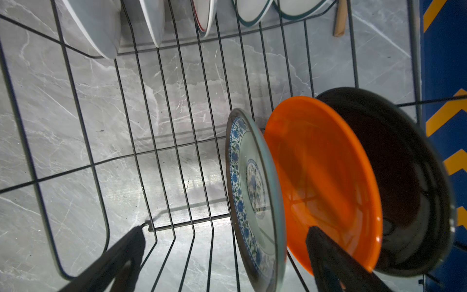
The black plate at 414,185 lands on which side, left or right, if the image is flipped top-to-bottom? right
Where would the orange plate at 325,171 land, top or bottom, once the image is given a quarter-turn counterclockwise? top
